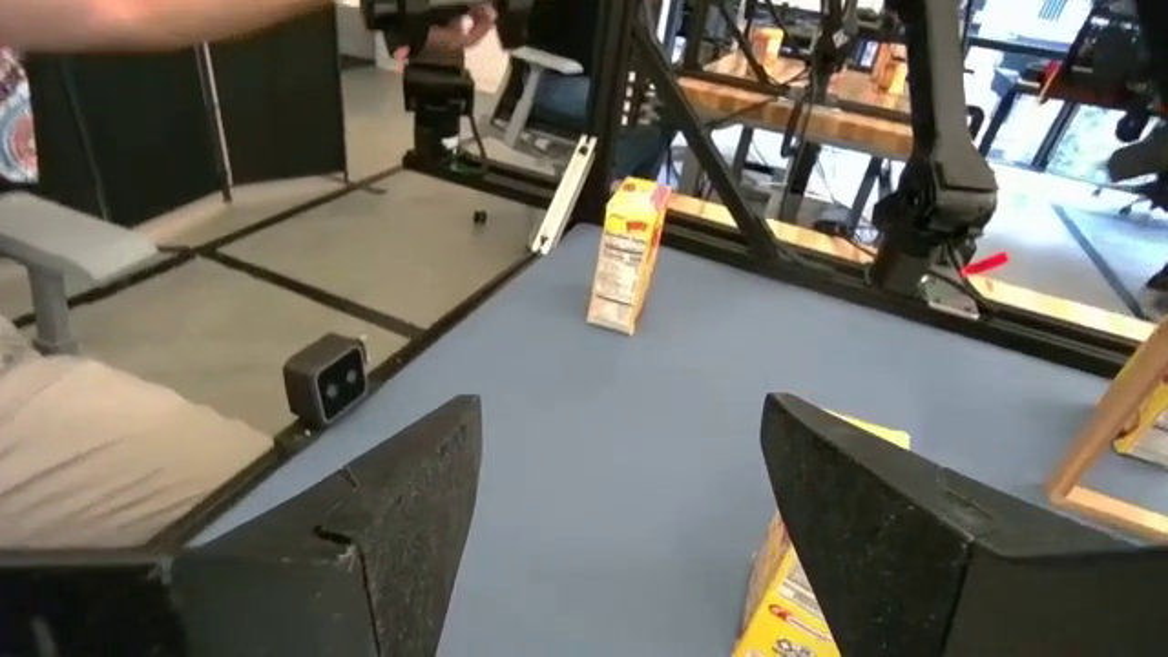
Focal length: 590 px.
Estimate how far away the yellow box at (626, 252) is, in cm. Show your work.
Actual span ~ 13.3 cm
Edges: (611, 327), (642, 180)
Apparent span = sqrt((642 - 611)**2 + (327 - 180)**2) = 150 px
Distance = focal length * actual span / apparent span = 590 * 13.3 / 150 = 52.3 cm
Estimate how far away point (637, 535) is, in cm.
36.5
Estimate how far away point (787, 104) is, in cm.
154.3
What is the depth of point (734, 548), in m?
0.37
